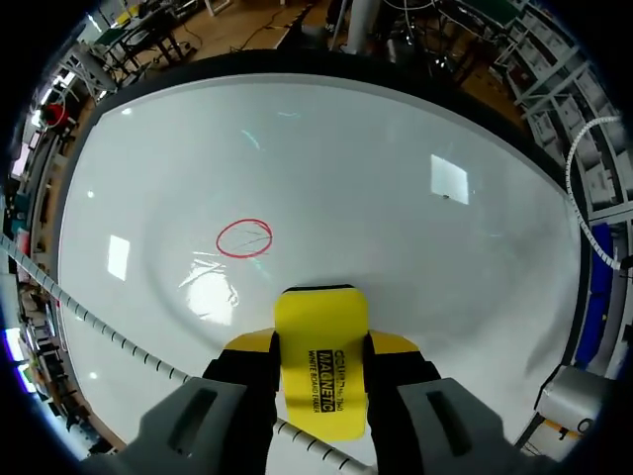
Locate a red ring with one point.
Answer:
(244, 238)

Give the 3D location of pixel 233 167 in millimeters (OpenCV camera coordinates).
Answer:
(-64, -54, 136)

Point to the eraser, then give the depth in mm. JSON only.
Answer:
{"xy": [318, 371], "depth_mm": 91}

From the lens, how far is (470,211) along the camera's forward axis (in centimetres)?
13.5

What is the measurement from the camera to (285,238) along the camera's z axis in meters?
0.131

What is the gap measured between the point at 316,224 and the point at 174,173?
0.420 ft

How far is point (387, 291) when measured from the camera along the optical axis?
129mm

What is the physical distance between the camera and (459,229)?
5.26 inches

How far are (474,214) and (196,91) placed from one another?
28.8 centimetres

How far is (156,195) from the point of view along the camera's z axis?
13.3 centimetres

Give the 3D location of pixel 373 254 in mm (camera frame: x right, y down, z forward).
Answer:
(33, 8, 131)

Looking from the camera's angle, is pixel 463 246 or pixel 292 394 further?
pixel 463 246

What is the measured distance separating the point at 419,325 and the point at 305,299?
0.288 ft

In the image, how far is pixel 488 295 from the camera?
12.9 centimetres

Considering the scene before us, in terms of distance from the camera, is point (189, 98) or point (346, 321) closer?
point (346, 321)

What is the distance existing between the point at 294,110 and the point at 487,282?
0.210 meters

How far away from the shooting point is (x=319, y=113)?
14.1 cm

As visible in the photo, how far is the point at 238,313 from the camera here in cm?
12.6

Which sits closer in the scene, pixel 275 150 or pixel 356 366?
pixel 356 366
